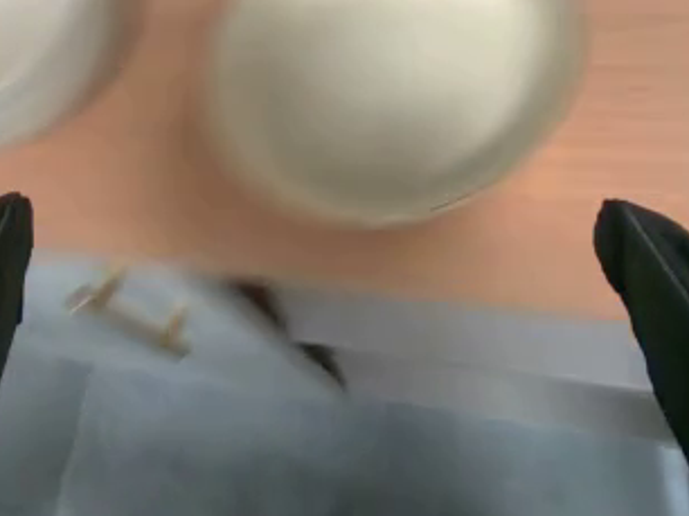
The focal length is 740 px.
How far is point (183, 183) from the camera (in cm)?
33.5
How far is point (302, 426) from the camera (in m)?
1.032
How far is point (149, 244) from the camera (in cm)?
32.6
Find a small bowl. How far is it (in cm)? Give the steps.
Position in the image: (399, 39)
Opposite edges: (212, 64), (579, 64)
Size in the image = 579 - 212 = 367 px
Real size ≈ 16.3 cm
Distance from the camera = focal length * real size / size in the image = 740 * 16.3 / 367 = 32.9 cm
